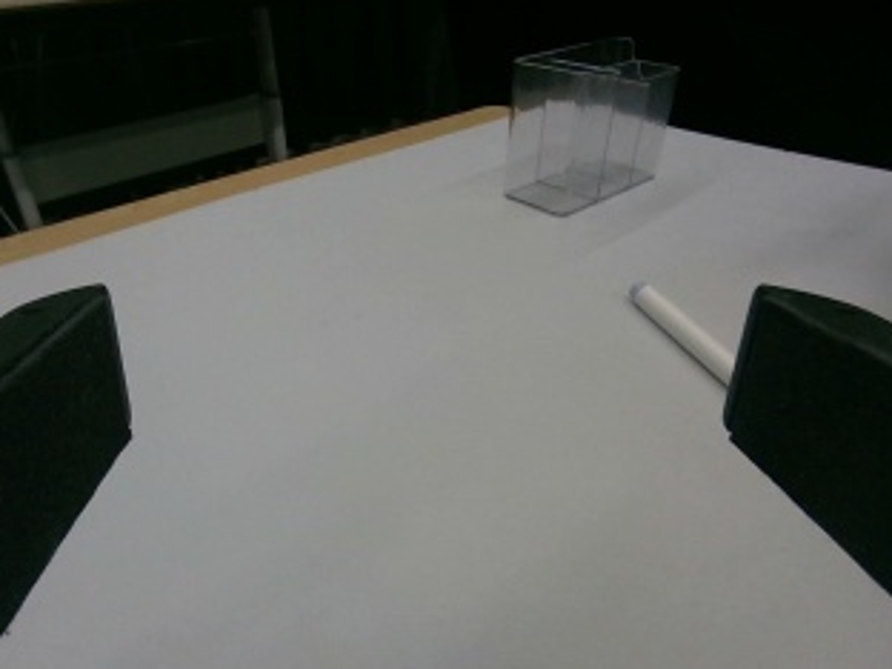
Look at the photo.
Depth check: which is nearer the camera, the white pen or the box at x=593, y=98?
The white pen
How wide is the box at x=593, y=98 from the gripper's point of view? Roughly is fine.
12 centimetres
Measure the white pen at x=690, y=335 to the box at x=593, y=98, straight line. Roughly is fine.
19 centimetres
